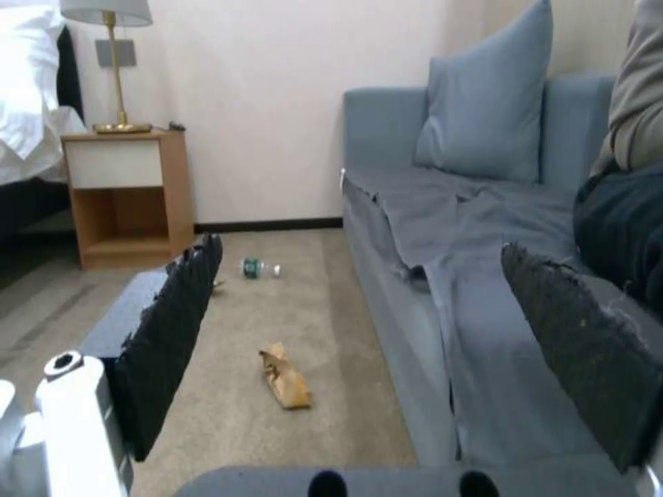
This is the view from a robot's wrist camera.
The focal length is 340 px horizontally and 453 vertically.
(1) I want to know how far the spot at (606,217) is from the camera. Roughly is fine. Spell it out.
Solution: Two feet
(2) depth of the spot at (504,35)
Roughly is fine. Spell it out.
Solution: Four feet
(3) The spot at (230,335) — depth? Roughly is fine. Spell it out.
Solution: Four feet
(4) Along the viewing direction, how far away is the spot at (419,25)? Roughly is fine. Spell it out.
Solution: Six feet
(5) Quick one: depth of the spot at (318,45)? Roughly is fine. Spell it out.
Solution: Six feet
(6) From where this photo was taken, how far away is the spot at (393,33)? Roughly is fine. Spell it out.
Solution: Six feet
